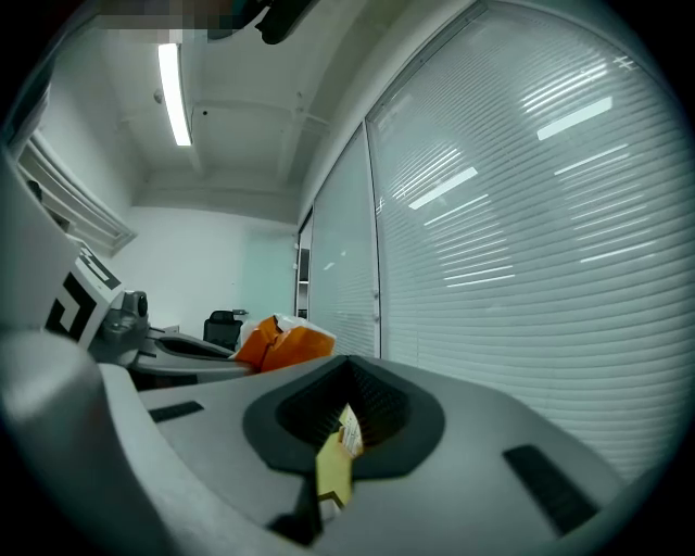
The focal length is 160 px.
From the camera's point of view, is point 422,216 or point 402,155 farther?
point 402,155

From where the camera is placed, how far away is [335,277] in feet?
3.32

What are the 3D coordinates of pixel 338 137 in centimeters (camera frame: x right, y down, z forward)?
(-10.6, -122.7, 121.9)

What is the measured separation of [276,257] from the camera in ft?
6.99

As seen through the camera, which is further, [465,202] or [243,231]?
[243,231]

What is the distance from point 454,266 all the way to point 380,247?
32.2 cm

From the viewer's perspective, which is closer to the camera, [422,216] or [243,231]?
[422,216]

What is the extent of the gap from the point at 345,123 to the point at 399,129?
85.4cm

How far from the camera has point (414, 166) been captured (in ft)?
1.70

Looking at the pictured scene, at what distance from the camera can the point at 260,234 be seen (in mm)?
2101

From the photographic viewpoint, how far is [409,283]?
522 millimetres

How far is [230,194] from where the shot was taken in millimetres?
2019

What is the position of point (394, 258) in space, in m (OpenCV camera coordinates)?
(0.164, -0.056, 0.590)

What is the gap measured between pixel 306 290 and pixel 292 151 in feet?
6.36

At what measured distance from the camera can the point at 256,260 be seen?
2.01 meters

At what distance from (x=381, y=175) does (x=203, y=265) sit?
231.7cm

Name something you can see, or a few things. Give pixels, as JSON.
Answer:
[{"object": "small yellowish scrap", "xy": [332, 460]}]

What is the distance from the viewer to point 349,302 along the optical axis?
83.4 centimetres
